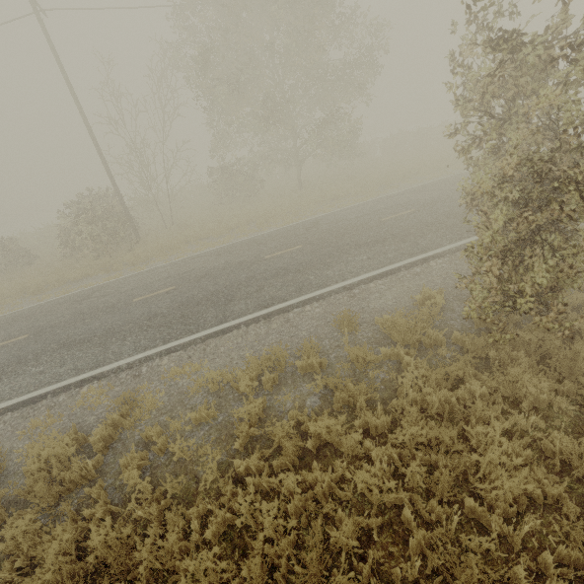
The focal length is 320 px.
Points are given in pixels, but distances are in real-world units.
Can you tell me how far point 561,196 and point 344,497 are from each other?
5208 mm

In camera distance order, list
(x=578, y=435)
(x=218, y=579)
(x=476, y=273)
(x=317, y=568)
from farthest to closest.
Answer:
(x=476, y=273) → (x=578, y=435) → (x=218, y=579) → (x=317, y=568)

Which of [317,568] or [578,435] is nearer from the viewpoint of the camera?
[317,568]

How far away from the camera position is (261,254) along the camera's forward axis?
490 inches

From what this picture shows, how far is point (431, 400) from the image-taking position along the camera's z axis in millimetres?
5257

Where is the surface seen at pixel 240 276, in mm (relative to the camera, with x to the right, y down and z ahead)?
(-1804, -528, 10939)

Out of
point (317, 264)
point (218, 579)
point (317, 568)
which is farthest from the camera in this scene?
point (317, 264)

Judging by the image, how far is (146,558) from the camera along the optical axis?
12.9 feet

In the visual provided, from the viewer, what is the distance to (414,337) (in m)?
6.46

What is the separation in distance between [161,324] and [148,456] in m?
4.40

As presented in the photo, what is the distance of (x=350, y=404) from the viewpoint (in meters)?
5.69

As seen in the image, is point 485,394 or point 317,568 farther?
point 485,394

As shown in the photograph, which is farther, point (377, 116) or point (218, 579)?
point (377, 116)

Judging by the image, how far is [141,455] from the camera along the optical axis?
5288mm

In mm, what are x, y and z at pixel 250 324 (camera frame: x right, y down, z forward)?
(-1139, 871, 8513)

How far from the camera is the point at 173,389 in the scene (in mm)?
6935

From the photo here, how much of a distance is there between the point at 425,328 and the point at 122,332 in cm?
823

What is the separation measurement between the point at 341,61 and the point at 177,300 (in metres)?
16.5

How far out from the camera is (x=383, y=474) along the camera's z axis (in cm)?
442

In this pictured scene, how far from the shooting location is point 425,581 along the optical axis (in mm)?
3518
